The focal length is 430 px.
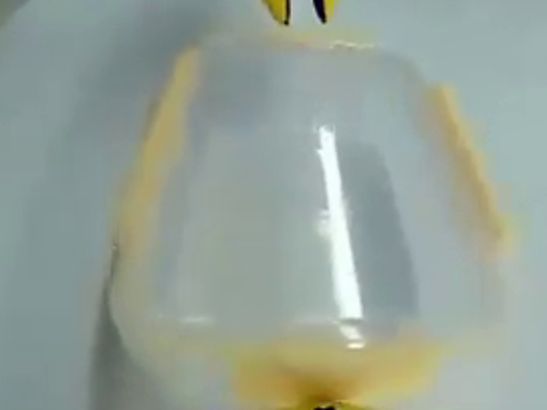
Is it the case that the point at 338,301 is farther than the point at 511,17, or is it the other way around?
the point at 511,17

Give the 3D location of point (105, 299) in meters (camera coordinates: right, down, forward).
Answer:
(-0.086, 0.047, 0.202)

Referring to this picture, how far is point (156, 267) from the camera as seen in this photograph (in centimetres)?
22.0

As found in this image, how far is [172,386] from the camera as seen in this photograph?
17.7 cm

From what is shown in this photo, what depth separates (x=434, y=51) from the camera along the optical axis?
454mm

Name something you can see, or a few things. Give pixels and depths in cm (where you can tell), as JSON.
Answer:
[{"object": "box", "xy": [313, 205], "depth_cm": 26.2}, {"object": "yellow end latch", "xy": [313, 372]}]

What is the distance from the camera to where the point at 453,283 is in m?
0.23

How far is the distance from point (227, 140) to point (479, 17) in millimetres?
551

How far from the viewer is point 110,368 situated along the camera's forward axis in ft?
0.58

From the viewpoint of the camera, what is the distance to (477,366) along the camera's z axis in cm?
19.4

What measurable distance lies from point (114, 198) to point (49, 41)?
0.26m

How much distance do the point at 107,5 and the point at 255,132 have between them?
308 millimetres

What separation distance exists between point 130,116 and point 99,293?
0.495ft

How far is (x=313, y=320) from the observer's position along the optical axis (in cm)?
20.7

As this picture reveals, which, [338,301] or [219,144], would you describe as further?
[219,144]

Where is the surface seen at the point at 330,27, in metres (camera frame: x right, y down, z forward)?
(0.060, -0.204, 0.455)

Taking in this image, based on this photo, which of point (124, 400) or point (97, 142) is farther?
point (97, 142)

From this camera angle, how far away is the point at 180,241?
23.2cm
